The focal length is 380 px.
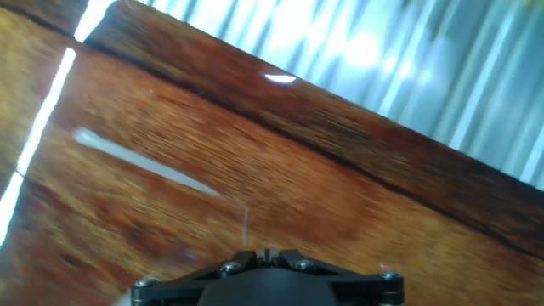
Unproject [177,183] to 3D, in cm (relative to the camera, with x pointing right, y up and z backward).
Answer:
(-10.1, -3.5, -39.7)

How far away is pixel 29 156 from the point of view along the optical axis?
397 millimetres

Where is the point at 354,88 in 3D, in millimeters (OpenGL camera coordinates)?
(83, 63, -400)

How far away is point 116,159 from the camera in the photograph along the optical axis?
15.64 inches

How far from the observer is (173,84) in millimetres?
398

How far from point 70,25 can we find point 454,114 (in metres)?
0.407

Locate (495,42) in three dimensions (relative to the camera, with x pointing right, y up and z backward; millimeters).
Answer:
(229, 111, -400)

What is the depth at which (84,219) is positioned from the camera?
0.397 metres

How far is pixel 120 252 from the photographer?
0.397 metres

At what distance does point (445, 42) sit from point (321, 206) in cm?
21.4

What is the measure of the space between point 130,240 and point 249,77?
0.208 m

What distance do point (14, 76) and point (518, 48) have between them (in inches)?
20.58

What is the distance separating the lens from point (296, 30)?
40.0cm

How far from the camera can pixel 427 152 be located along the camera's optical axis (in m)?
0.397

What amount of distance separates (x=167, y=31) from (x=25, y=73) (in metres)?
0.153

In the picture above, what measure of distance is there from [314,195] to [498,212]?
19.0 centimetres

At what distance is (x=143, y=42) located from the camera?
398 millimetres

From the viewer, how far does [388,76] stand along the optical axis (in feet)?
1.312
